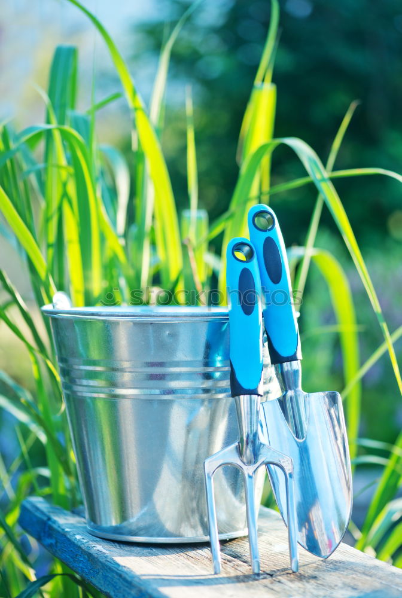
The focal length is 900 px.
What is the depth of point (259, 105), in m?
0.965
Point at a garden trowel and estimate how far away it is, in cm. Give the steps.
Position in the image: (301, 408)
Edge pixels: (258, 205), (329, 554)
Apparent span = sqrt((329 - 258)^2 + (554 - 205)^2) = 356 px
True span ≈ 29.9 cm
Distance = focal length * true span / apparent span = 900 * 29.9 / 356 = 75.6 cm
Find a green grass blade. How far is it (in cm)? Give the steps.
Position in the image: (51, 152)
Edge pixels: (58, 286), (64, 46)
Apparent span = sqrt((64 - 58)^2 + (286 - 46)^2) = 240 px
True span ≈ 25.2 cm
Distance = focal length * true span / apparent span = 900 * 25.2 / 240 = 94.5 cm
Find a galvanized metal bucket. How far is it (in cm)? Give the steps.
Position in the image: (150, 418)
Edge pixels: (123, 307), (179, 540)
Apparent span = sqrt((179 - 123)^2 + (540 - 307)^2) = 240 px
True span ≈ 20.3 cm
Distance = focal length * true span / apparent span = 900 * 20.3 / 240 = 76.1 cm
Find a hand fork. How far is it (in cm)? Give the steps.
Position in the image: (247, 402)
Edge pixels: (240, 237), (254, 572)
Apparent span = sqrt((254 - 240)^2 + (572 - 237)^2) = 335 px
True span ≈ 26.9 cm
Distance = focal length * true span / apparent span = 900 * 26.9 / 335 = 72.3 cm
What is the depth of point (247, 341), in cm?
72.2
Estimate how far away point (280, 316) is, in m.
0.746
